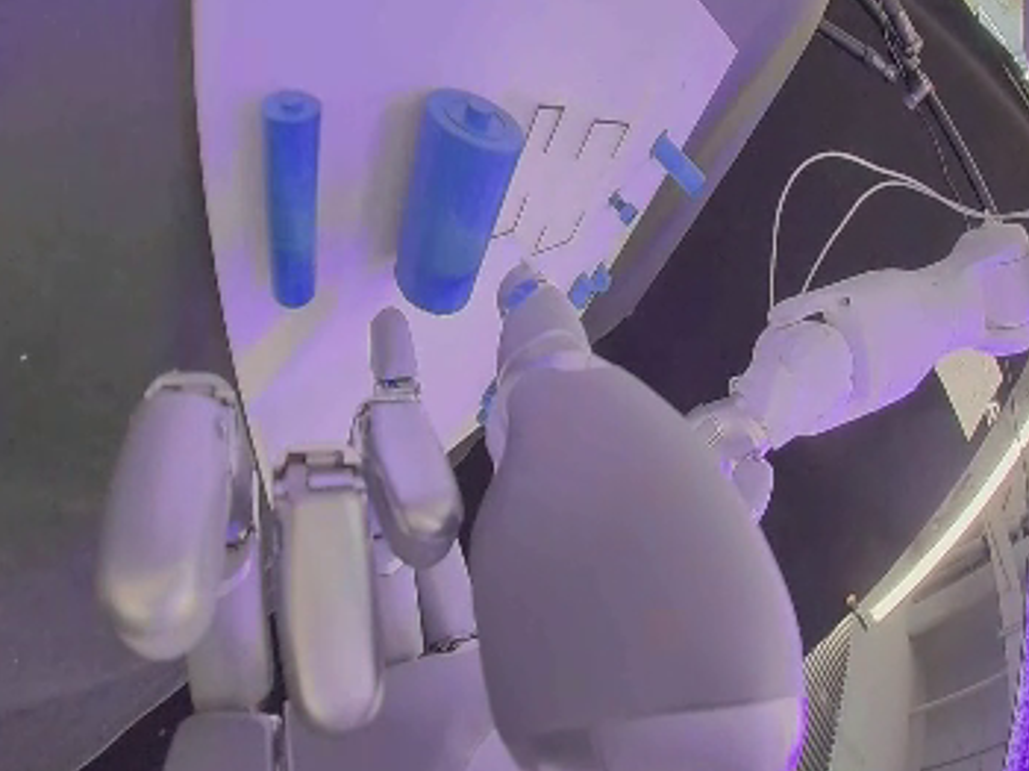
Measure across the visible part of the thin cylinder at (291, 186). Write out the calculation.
Real size: about 4.9 cm
Edges: (291, 92), (291, 307)
Size in pixels = 307 - 92 = 215 px
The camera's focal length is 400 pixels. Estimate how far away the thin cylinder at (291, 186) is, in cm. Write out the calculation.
Depth = focal length * real size / size in pixels = 400 * 4.9 / 215 = 9.1 cm
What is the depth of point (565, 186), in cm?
20.9
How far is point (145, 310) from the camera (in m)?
0.09
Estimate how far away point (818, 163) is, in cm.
50.3
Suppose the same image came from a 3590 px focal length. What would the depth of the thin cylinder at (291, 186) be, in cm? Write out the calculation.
Depth = focal length * real size / size in pixels = 3590 * 4.9 / 215 = 81.8 cm
